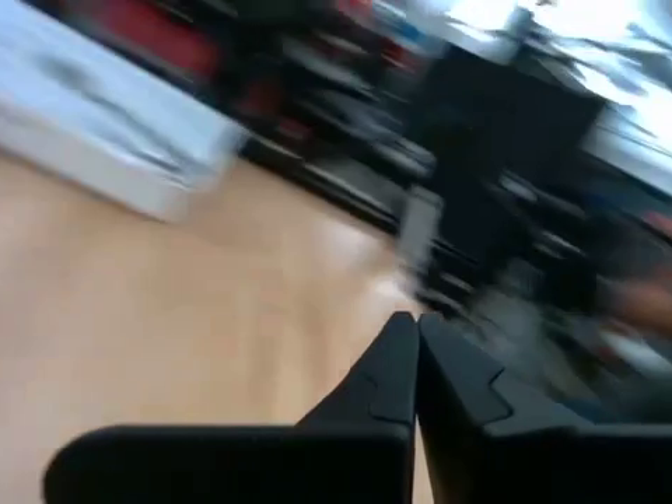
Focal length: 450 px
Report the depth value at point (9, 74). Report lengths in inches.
18.9 in.
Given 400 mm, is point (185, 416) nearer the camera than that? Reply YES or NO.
YES.
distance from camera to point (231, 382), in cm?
32.8 cm.
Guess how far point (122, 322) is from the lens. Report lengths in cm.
32.7 cm.
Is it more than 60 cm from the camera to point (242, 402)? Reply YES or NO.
NO.
